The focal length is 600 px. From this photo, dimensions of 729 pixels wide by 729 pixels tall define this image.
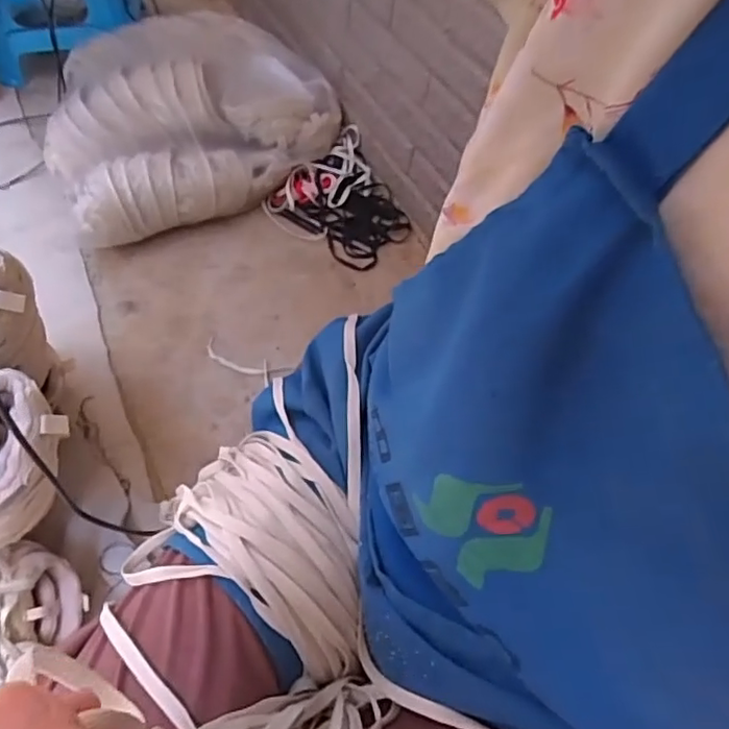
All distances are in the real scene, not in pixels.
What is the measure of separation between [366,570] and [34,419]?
0.986 ft

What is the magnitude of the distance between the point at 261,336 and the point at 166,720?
0.683m

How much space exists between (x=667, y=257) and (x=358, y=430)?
25.0cm

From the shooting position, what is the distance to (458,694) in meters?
0.361

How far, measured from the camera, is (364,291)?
3.379 ft

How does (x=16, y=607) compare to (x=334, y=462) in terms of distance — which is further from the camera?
(x=16, y=607)

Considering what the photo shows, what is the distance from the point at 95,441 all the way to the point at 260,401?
1.427 ft

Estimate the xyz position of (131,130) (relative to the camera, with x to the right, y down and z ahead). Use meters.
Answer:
(-0.402, -0.404, 0.982)

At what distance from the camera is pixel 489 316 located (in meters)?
0.246

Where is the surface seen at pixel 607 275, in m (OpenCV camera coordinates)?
(0.081, -0.031, 0.212)

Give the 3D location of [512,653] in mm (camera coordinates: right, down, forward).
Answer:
(73, 146, 330)

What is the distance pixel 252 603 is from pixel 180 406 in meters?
0.561

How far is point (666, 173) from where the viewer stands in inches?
7.36

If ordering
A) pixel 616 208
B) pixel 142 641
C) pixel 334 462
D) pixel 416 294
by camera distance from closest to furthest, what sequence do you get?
pixel 616 208 → pixel 416 294 → pixel 142 641 → pixel 334 462

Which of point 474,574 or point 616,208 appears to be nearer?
point 616,208

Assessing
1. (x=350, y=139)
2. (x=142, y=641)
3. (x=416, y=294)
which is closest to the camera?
(x=416, y=294)

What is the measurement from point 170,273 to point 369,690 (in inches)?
31.00

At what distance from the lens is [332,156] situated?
3.788 feet

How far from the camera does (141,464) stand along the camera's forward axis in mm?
824

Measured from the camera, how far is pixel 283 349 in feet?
3.088

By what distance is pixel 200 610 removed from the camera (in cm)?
35.3

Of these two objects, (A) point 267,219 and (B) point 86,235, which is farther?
(A) point 267,219

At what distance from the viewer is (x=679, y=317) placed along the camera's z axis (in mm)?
202
